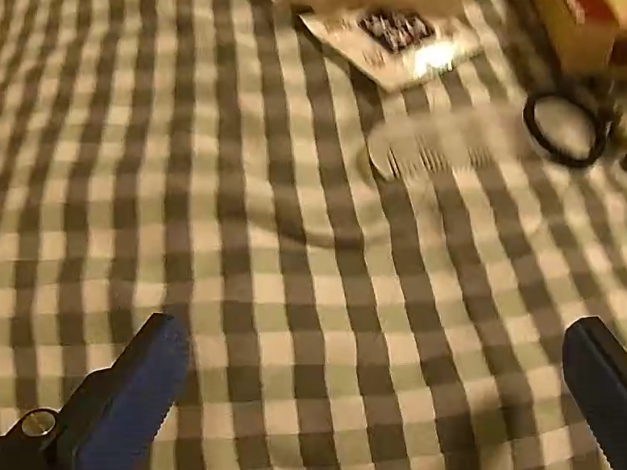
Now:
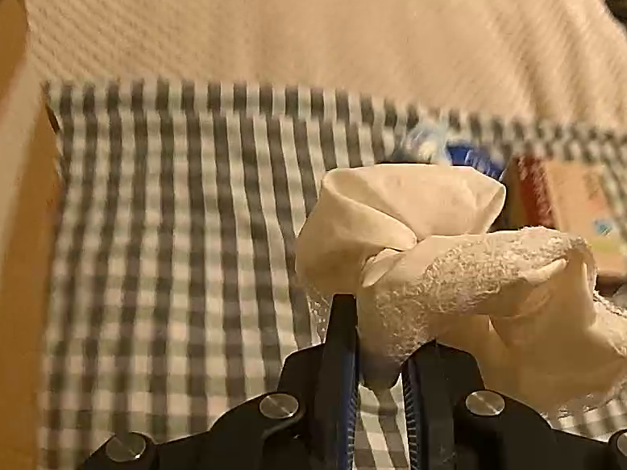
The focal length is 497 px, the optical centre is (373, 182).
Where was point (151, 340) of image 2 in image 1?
[34, 167]
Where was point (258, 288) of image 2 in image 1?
[176, 88]
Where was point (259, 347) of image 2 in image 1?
[164, 159]
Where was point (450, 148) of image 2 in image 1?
out of view
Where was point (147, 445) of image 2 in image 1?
on the gripper
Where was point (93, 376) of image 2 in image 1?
out of view
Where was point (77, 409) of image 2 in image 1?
out of view
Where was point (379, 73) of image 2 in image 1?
out of view
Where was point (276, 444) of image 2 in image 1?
on the gripper
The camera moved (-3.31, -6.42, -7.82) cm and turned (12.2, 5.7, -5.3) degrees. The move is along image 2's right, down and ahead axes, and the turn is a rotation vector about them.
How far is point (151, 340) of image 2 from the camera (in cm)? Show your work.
In image 1: (34, 167)
Lens distortion: too large to triangulate
Depth by eye ≈ 22.0 cm
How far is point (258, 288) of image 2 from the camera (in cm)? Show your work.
In image 1: (176, 88)
Lens distortion: too large to triangulate
Depth by eye ≈ 26.2 cm
